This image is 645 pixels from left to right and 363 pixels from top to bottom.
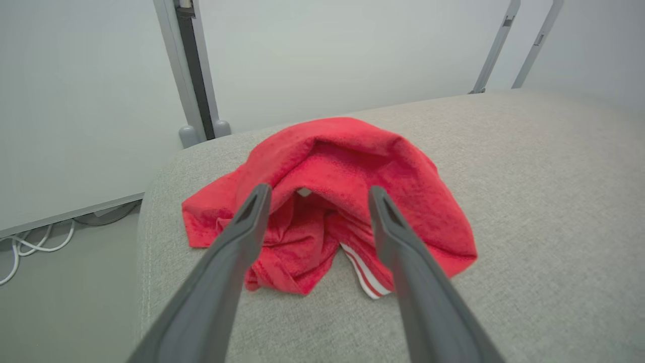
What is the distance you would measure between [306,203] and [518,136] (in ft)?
1.21

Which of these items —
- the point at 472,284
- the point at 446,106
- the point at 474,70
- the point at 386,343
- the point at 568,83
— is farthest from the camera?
the point at 474,70

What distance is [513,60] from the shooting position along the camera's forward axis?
0.89 meters

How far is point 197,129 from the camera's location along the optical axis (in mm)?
605

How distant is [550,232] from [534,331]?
0.362 ft

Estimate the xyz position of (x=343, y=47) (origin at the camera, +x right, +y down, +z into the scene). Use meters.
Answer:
(0.062, -0.351, 0.643)

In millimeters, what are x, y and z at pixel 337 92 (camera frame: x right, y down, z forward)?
(51, -259, 724)

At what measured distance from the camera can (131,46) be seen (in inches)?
17.52

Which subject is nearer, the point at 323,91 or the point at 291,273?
the point at 291,273

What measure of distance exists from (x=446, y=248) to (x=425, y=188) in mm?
48

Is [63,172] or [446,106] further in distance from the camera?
[63,172]

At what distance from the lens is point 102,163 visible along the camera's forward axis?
537 millimetres

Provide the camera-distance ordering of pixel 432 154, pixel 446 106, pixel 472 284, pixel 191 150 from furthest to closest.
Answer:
1. pixel 446 106
2. pixel 191 150
3. pixel 432 154
4. pixel 472 284

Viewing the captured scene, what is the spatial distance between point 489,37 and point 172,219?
3.739 feet

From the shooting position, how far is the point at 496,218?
229 millimetres

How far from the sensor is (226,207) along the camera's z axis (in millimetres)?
199

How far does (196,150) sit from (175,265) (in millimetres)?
183

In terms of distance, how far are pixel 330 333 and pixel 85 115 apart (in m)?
0.61

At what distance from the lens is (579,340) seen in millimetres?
154

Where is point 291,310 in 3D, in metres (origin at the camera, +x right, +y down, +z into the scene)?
(-0.020, 0.089, 0.165)

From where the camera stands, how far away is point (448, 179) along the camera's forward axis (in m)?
0.27

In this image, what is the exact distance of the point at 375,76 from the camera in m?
0.75
